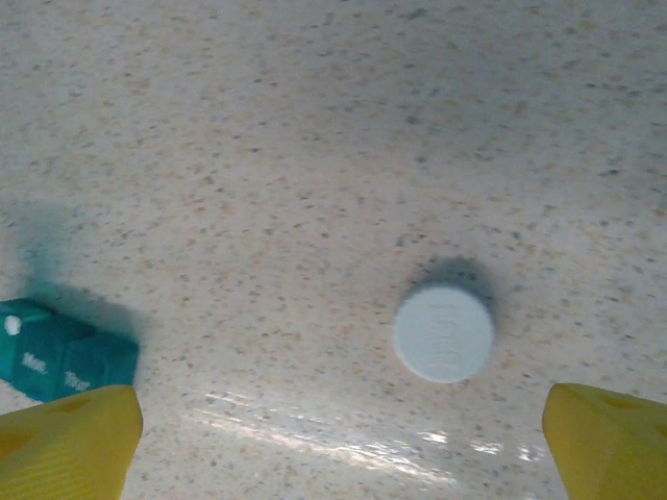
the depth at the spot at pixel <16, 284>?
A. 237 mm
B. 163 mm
A
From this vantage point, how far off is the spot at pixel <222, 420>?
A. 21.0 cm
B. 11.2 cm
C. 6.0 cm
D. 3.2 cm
A
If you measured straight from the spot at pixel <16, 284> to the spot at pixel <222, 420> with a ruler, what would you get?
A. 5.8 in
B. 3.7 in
A
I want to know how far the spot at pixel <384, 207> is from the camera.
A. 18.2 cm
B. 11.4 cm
A
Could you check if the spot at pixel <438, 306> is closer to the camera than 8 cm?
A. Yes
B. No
B
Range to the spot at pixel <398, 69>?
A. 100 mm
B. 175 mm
B
